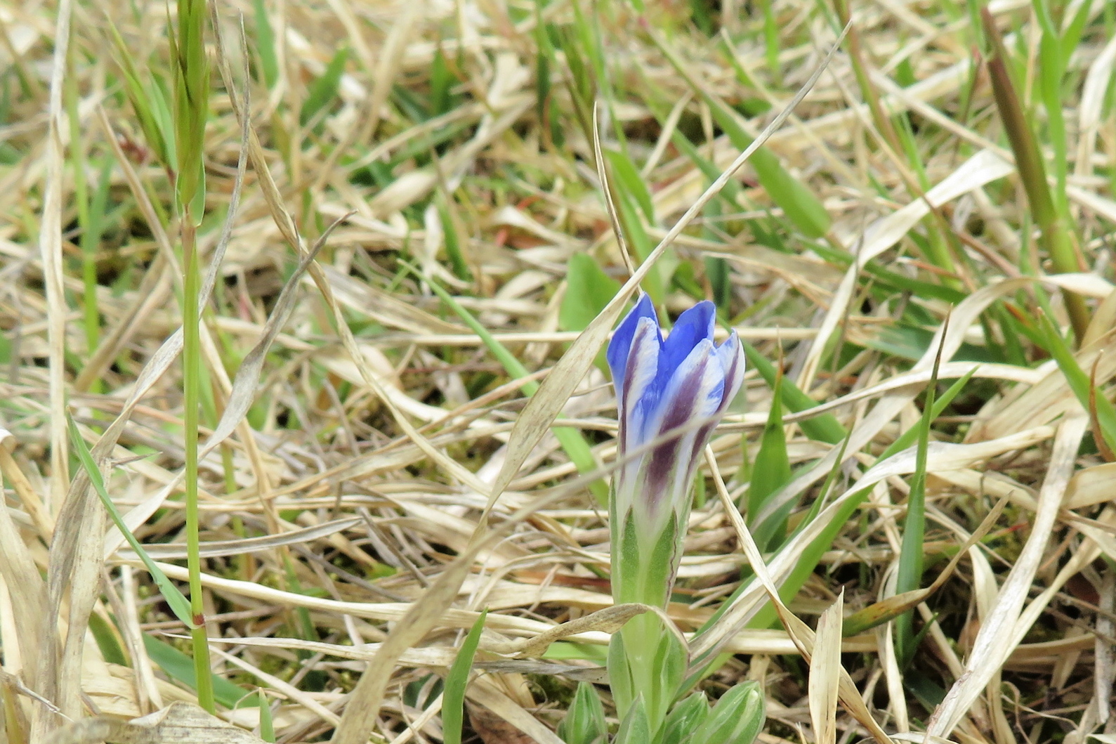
From the image, estimate how long the flower tube really is. Answer in inches.
Answer:
It measures roughly 1.2 inches.
Distance of the green grass blade at (456, 735) from the lens (inches)?
Answer:
It's roughly 4.8 inches from the lens.
Could you estimate how far the flower tube is from the camera (inches)?
Answer:
The camera is 4.6 inches from the flower tube.
Depth to the blue petal at (626, 337), please. Answer in inches.
Answer:
Close to 4.5 inches.
